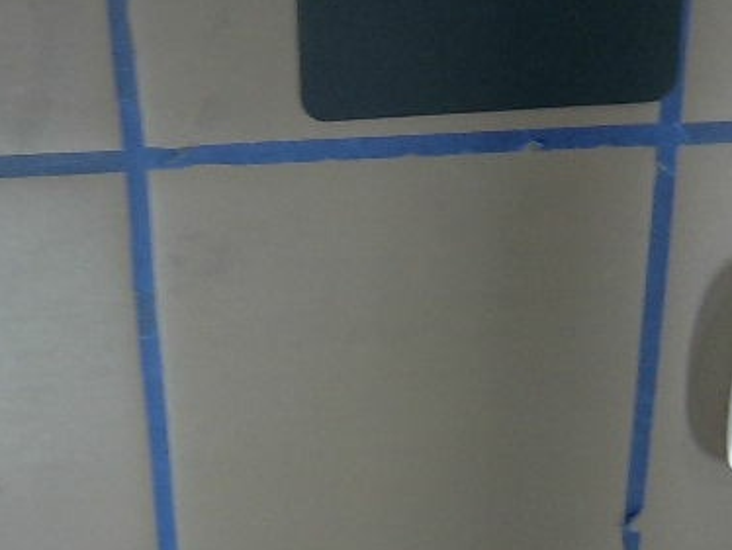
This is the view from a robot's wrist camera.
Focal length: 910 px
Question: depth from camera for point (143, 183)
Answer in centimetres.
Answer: 35.8 centimetres.

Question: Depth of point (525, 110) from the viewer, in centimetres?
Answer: 36.3 centimetres.

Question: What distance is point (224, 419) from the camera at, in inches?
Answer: 15.6 inches.

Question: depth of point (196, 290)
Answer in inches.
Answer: 14.8 inches.

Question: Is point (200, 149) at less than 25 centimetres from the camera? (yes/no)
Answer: No.

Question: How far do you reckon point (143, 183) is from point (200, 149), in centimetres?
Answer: 2.7 centimetres.

